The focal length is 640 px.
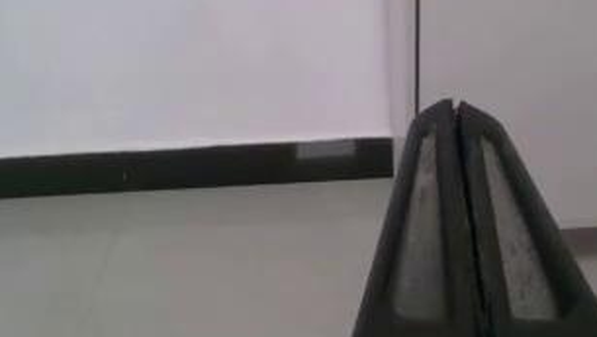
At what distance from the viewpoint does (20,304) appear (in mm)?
760

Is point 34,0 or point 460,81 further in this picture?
point 34,0

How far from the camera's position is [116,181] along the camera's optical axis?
2.770 feet

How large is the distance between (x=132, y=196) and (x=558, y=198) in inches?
20.67

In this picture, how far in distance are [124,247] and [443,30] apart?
49.4 centimetres

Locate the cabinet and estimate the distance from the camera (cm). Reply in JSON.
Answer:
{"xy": [562, 6], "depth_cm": 45.7}

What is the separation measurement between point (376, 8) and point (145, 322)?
425 mm

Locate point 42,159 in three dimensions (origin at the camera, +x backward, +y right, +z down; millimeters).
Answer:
(-833, -307, -12)

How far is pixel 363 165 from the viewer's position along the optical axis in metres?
0.822

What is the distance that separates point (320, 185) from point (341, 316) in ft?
0.625

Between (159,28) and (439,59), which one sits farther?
(159,28)

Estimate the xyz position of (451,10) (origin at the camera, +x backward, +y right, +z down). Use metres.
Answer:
(-0.460, 0.112, -0.117)

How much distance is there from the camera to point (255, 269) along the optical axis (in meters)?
0.755

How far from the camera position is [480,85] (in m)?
0.500

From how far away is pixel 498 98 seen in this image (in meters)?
0.508

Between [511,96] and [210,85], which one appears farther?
[210,85]

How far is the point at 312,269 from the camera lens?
0.746 metres

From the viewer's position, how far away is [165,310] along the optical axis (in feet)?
2.406
